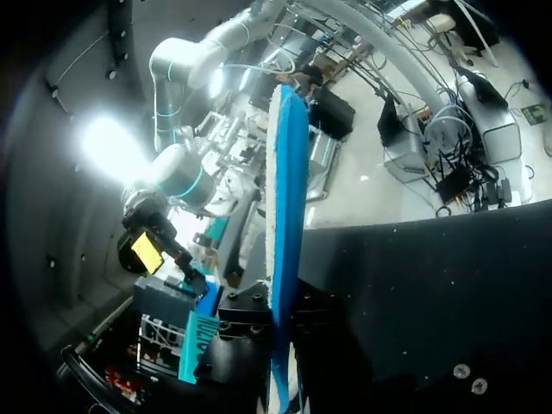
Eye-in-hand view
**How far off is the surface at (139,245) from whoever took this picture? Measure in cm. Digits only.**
14.3

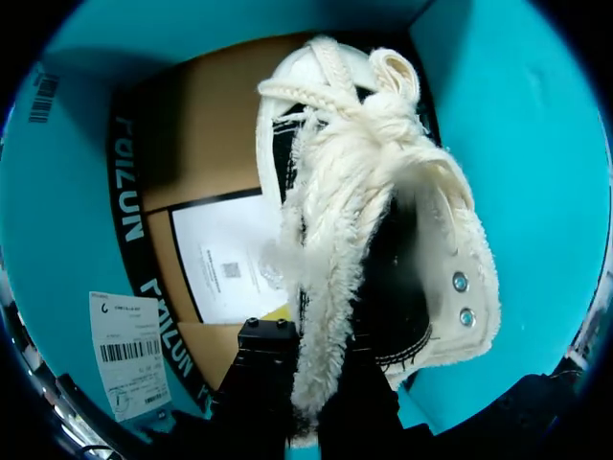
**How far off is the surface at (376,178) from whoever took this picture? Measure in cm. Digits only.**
7.2

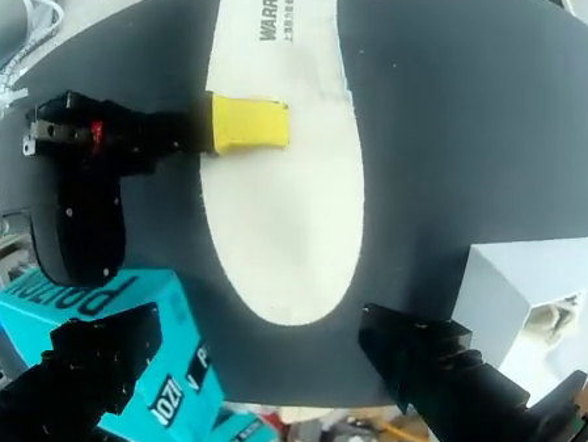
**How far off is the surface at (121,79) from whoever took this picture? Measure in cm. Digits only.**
27.7

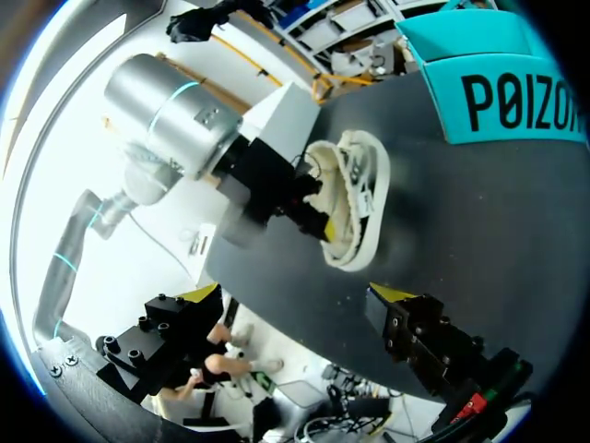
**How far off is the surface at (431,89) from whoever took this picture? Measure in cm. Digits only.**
16.8

